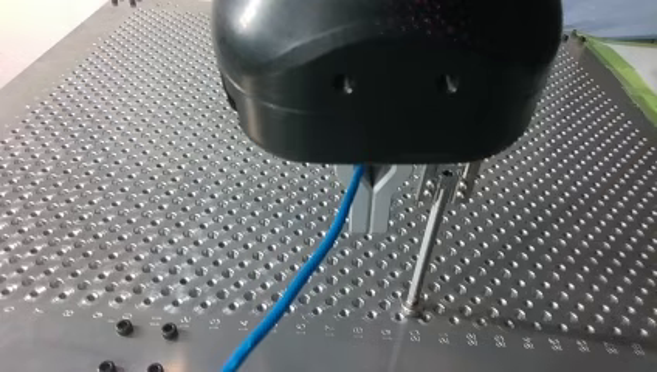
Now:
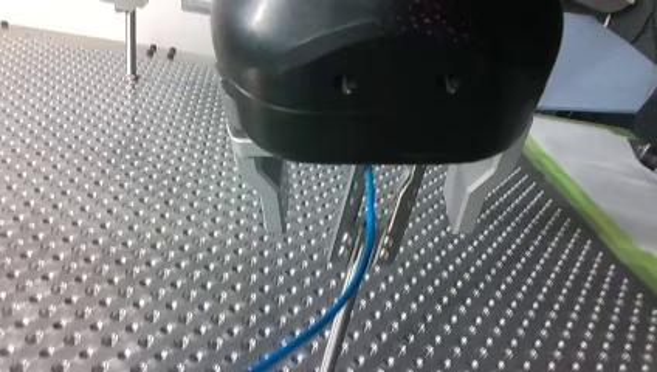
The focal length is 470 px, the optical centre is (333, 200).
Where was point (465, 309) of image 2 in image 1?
[543, 240]
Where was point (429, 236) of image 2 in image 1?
[515, 176]
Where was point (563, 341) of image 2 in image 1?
[634, 269]
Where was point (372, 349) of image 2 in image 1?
[457, 269]
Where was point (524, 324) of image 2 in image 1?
[599, 254]
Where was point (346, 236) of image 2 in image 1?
[429, 182]
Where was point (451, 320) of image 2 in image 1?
[529, 248]
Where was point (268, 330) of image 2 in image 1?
[372, 253]
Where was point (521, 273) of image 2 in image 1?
[603, 208]
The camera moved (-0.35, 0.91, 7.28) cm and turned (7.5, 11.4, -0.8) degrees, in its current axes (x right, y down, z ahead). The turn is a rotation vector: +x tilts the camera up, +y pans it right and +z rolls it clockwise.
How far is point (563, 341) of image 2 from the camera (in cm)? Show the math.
In image 1: (634, 269)
Lens distortion: small
Without the rotation = (634, 269) rotated by (-7.5, -11.4, 0.8) degrees = (520, 327)
Shift in x = 520 − 563 = -43 px
Pixels from centre = 520 − 333 = 187 px
Depth = (focal length × move right − pixels from centre × move ahead) ÷ shift = (470 × (-0.35) − 187 × 7.28) ÷ (-43) = (-164.5 − 1361.36) ÷ (-43) = -1525.86 ÷ (-43) = 35.5 cm
